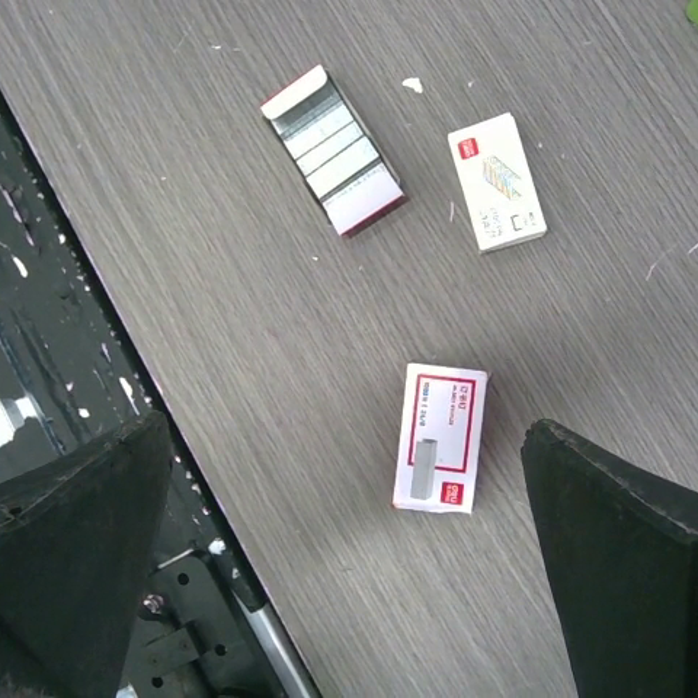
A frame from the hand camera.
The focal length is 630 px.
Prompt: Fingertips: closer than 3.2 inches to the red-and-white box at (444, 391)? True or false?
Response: False.

